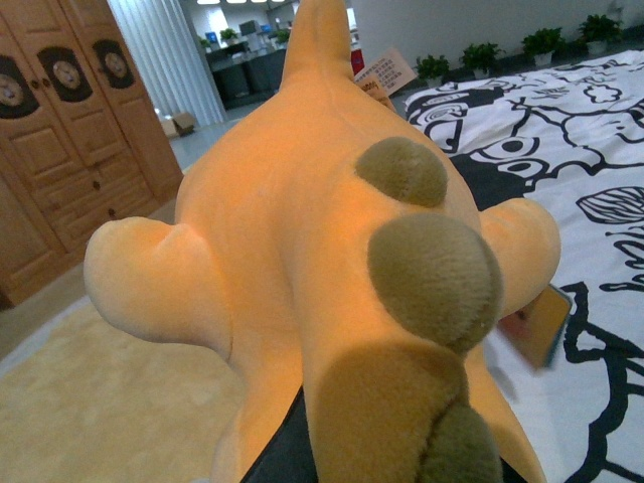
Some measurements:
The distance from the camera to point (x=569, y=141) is 727 millimetres.
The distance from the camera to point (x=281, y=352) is 111 millimetres.
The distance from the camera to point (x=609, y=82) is 934 millimetres.
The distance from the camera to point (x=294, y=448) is 66 millimetres.
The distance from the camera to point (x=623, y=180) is 572 millimetres.
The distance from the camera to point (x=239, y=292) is 117 millimetres.
